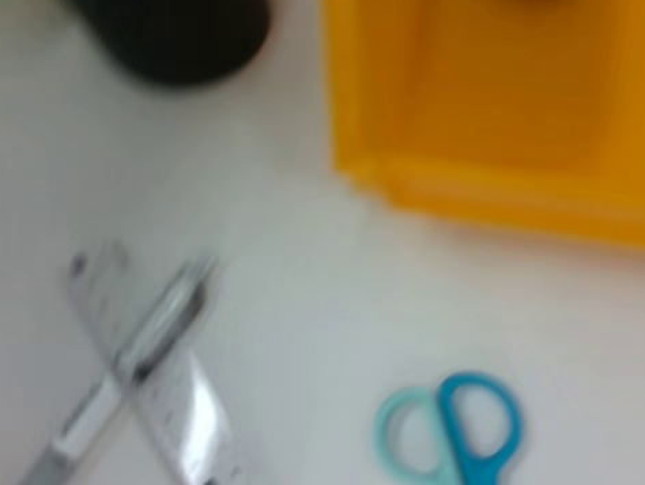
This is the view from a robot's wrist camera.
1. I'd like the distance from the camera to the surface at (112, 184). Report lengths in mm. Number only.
349
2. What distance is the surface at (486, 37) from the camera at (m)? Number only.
0.344
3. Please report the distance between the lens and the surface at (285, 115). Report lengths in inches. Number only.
13.8
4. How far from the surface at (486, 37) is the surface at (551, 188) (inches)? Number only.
4.5
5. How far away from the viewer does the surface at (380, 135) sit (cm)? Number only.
28.2
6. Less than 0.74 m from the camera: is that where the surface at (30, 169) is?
Yes.
